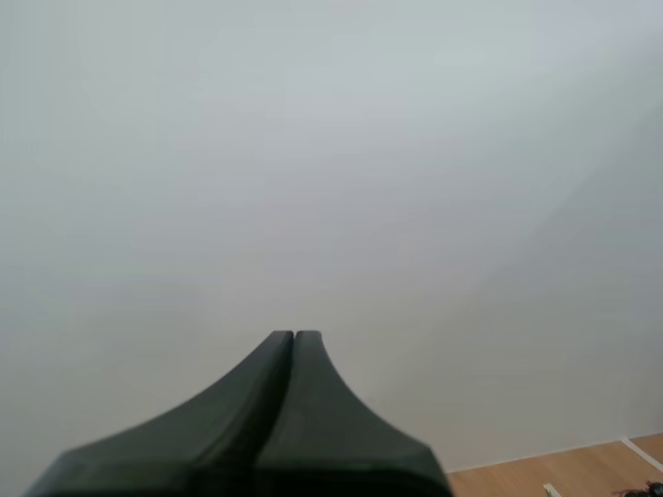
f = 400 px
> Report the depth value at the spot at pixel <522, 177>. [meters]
0.567 meters
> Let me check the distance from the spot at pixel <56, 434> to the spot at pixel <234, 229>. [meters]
0.383 meters
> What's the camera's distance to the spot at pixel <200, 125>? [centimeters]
51.3 centimeters
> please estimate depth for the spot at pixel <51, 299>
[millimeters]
524 millimeters
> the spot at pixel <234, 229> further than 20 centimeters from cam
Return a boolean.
true
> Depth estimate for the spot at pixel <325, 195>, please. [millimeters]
543 millimeters
